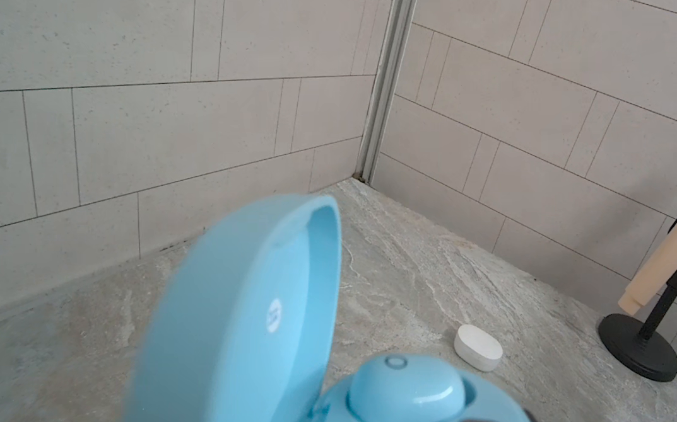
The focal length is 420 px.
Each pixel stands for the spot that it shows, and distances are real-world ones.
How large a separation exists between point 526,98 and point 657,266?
1.093 feet

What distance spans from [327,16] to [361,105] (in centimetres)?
20.5

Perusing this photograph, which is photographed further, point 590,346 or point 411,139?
point 411,139

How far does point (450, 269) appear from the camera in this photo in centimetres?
66.3

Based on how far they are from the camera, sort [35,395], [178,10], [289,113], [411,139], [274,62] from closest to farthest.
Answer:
[35,395] → [178,10] → [274,62] → [289,113] → [411,139]

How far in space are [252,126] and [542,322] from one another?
509mm

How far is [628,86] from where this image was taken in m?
0.582

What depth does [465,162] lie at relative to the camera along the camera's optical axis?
2.594 feet

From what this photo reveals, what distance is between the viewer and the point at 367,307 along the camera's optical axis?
56.3cm

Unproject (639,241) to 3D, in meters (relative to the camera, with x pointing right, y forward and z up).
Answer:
(0.506, 0.631, -0.051)

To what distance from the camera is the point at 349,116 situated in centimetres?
82.6

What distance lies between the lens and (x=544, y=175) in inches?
27.64

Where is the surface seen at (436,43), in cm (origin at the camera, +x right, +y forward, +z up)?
(18.6, 76.2, 29.5)

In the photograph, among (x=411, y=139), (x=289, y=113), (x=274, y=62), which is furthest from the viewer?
(x=411, y=139)

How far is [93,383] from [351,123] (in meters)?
0.566

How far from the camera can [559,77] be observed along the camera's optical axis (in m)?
0.643

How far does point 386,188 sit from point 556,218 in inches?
14.31

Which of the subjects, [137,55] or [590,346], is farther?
[590,346]

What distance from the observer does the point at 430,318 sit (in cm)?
56.3

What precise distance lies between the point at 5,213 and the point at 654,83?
2.670ft

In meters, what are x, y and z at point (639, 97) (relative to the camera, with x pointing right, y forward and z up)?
(0.470, 0.577, 0.164)

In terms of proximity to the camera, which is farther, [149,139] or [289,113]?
[289,113]

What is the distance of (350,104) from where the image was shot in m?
0.809
